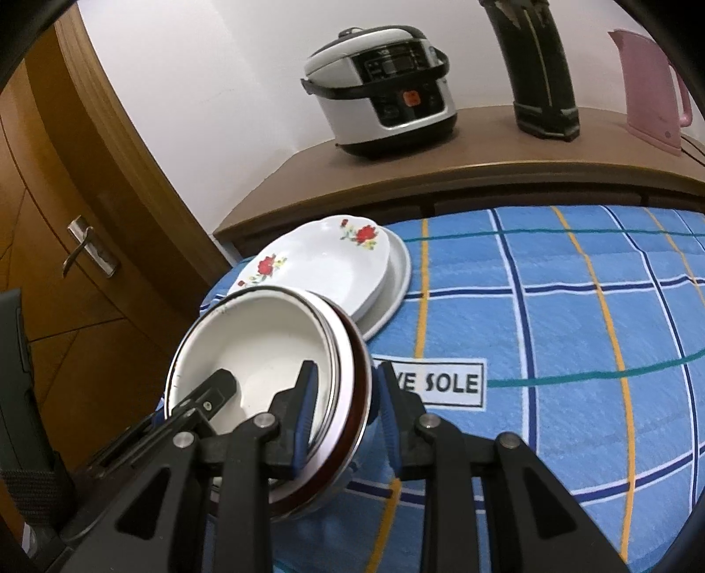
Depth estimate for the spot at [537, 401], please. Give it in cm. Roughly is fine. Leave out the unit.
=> 13
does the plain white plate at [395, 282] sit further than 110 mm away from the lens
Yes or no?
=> Yes
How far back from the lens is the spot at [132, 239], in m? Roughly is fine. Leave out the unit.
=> 0.40
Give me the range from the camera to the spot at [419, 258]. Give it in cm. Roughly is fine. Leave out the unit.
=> 25
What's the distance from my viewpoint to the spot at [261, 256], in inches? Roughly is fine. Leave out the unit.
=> 12
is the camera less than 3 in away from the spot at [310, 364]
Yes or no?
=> No
